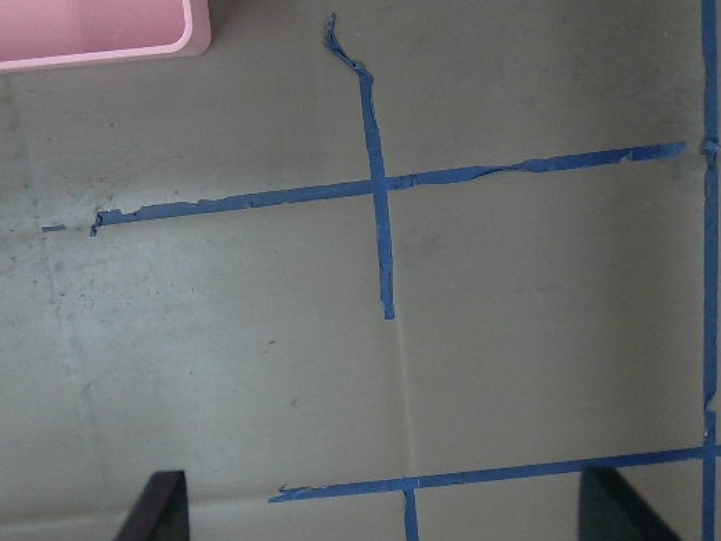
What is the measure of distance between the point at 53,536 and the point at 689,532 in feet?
1.718

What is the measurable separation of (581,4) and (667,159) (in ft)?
0.416

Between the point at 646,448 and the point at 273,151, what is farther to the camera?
the point at 646,448

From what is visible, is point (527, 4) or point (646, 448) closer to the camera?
point (527, 4)

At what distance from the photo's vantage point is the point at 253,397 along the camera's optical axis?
50.4 cm

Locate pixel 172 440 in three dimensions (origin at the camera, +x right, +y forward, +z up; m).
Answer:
(-0.150, 0.511, -0.136)

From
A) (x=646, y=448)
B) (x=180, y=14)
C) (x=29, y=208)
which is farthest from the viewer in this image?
(x=646, y=448)

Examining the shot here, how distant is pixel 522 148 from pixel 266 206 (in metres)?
0.190

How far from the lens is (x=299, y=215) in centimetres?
47.2

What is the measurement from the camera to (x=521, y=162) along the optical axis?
469 millimetres

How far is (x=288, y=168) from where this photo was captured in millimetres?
464

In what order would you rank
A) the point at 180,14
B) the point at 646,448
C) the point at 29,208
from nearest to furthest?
the point at 180,14 → the point at 29,208 → the point at 646,448

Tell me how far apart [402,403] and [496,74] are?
0.841 feet

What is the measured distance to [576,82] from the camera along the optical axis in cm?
45.6

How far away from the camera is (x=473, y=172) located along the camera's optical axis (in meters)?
0.469

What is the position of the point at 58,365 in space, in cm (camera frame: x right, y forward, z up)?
(-23.5, 49.4, -7.4)

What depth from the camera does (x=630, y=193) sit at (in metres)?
0.476

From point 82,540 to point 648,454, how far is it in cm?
46.5

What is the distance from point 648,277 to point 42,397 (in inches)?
18.71

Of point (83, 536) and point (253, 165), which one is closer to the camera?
point (253, 165)

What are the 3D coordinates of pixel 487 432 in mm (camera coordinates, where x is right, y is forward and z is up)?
(100, 517, -128)

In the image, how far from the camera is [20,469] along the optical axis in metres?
0.512

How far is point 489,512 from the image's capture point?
20.99 inches
